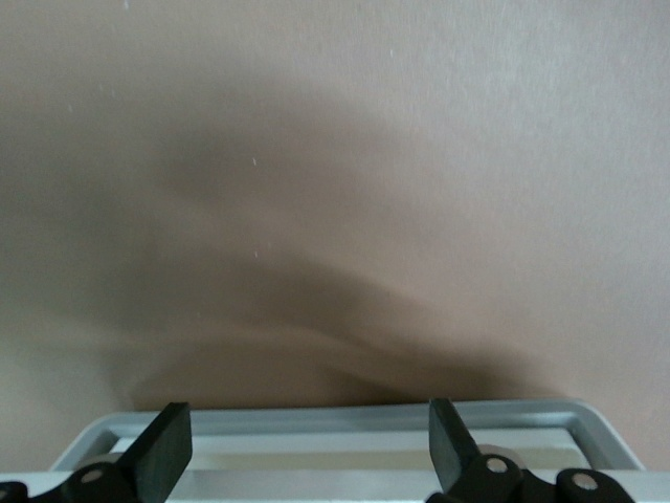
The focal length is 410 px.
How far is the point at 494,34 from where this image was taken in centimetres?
15.9

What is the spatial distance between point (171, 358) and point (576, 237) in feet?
0.734

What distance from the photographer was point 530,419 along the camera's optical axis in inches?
8.53

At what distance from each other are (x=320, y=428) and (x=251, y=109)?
0.171 m

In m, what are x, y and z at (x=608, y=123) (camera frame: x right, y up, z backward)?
(0.113, 0.055, -0.167)

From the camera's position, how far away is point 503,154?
176 millimetres

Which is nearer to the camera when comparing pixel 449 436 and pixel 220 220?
pixel 449 436

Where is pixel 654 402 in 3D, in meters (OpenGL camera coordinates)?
(0.172, -0.080, -0.219)

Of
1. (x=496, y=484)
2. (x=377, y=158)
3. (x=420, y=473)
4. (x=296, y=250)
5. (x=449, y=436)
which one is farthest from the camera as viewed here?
(x=296, y=250)

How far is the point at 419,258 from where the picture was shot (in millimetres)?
198

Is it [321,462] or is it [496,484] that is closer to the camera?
[496,484]

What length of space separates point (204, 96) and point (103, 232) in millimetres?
90

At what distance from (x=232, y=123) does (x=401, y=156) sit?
76 mm

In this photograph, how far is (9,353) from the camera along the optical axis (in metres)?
0.243

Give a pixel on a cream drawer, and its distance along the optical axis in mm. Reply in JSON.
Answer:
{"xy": [345, 444], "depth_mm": 220}

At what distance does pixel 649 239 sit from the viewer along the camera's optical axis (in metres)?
0.185

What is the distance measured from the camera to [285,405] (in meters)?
0.242

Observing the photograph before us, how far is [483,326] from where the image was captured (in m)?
0.209
